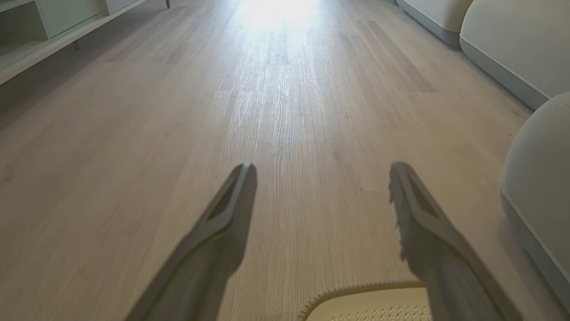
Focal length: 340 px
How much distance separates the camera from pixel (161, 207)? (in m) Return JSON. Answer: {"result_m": 0.84}
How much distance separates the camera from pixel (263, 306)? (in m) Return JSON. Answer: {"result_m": 0.62}
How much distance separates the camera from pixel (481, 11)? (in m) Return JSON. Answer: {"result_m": 1.36}
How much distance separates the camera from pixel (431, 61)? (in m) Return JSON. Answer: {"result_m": 1.58}
